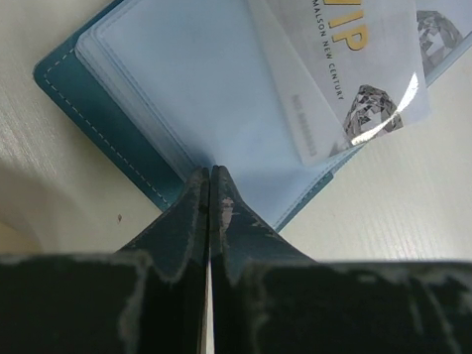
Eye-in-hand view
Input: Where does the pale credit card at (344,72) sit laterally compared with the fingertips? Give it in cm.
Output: 5 cm right
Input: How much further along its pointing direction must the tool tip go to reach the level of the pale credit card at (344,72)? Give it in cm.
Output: 3 cm
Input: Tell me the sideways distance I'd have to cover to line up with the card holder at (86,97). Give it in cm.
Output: 4 cm left
